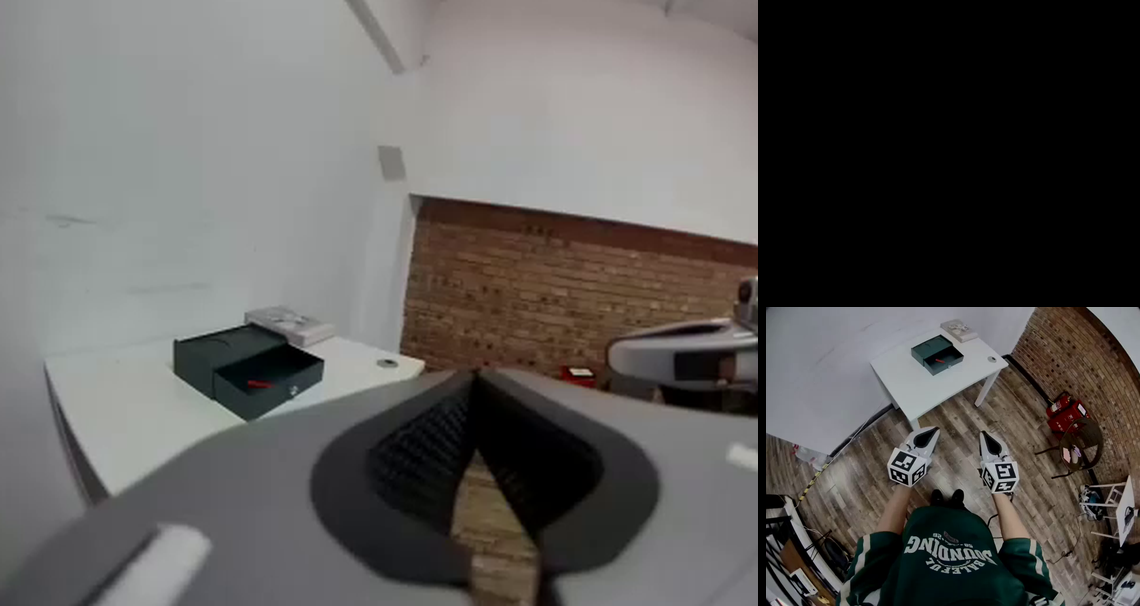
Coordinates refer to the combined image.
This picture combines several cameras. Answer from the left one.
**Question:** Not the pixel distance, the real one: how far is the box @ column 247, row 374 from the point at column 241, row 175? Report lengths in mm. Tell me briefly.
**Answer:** roughly 583 millimeters

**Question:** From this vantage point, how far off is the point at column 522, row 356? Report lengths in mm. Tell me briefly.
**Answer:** 1615 millimeters from the camera.

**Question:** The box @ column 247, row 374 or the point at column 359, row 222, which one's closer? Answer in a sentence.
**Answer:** The nearer one is the box @ column 247, row 374.

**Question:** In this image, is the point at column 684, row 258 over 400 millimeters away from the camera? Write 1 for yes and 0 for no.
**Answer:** 1

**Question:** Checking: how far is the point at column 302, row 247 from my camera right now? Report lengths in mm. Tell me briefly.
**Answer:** 1190 millimeters from the camera.

